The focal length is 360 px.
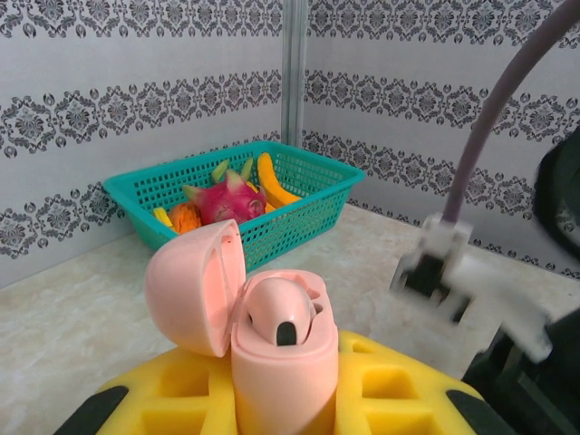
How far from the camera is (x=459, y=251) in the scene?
171 mm

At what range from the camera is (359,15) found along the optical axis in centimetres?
66.0

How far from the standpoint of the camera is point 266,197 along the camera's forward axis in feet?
2.047

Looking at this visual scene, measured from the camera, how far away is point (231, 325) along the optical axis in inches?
2.82

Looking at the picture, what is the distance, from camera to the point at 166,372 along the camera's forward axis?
0.222 feet

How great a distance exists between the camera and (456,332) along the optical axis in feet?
1.395

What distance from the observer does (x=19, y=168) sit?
45.3cm

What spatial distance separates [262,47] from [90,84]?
13.98 inches

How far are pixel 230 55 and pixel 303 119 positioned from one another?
0.764 ft

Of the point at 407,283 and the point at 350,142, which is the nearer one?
the point at 407,283

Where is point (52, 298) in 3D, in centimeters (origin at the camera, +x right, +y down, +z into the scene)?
(-30.4, 10.2, 46.3)

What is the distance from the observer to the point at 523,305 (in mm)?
162

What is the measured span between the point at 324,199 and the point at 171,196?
26.7 cm

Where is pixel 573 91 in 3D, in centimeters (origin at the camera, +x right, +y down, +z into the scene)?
(41.8, -18.7, 51.0)

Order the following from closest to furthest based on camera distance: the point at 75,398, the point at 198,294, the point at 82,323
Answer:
1. the point at 198,294
2. the point at 75,398
3. the point at 82,323

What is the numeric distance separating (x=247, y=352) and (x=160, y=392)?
19mm
